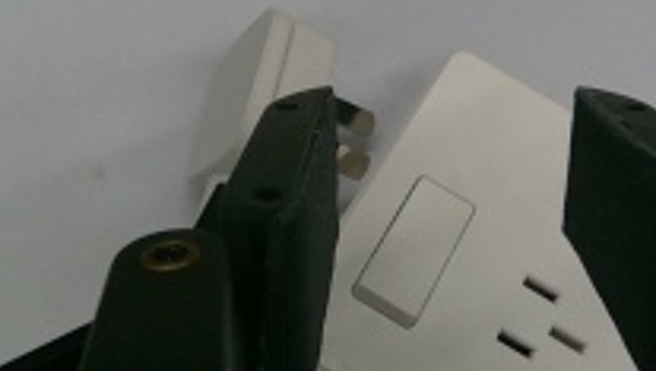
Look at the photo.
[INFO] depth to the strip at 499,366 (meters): 0.131
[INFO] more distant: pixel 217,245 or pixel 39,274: pixel 39,274
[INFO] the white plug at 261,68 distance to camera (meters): 0.142
